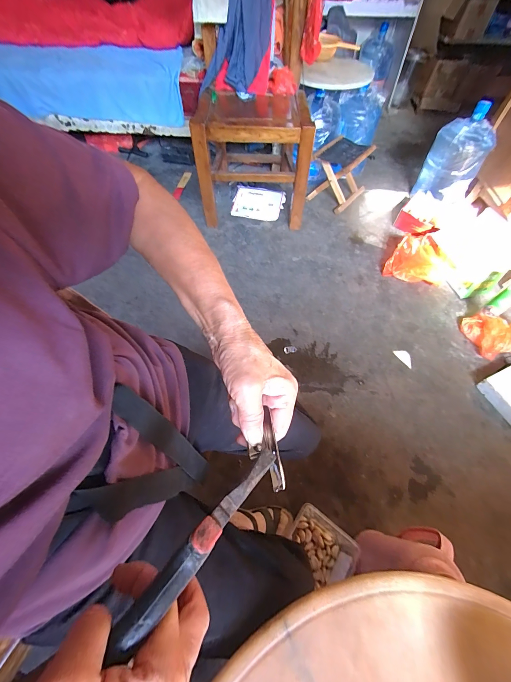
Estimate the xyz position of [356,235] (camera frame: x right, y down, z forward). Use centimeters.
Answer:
(52.0, -55.1, 135.5)

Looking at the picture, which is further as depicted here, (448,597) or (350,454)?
(350,454)

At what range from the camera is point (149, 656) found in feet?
0.502

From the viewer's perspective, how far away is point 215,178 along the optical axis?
1.153 meters

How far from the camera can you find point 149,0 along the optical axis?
1283 millimetres

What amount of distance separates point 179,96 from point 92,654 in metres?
1.693

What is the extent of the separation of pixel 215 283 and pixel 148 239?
80mm

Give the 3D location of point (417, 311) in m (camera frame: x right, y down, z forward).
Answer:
(0.690, -0.136, 1.131)

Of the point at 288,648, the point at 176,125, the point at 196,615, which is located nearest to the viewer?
the point at 196,615

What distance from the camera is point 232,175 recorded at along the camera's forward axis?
3.765ft

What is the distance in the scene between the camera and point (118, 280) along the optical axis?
117.0cm

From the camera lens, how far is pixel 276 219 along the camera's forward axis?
1426 mm

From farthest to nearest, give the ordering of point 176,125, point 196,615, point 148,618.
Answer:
point 176,125 > point 196,615 > point 148,618

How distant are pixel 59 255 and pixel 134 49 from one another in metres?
1.674

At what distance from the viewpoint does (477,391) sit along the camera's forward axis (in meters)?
0.942

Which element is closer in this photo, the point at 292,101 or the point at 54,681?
the point at 54,681

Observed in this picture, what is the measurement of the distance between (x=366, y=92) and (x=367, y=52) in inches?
42.16

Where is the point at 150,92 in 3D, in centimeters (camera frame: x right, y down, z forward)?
(-47.9, -115.2, 119.8)

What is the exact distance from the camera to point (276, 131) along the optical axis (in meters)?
0.986

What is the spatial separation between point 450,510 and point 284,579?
64.5 centimetres

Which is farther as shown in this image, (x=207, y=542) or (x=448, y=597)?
(x=448, y=597)

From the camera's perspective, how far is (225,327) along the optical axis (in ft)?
0.802

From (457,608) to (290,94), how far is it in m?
1.610
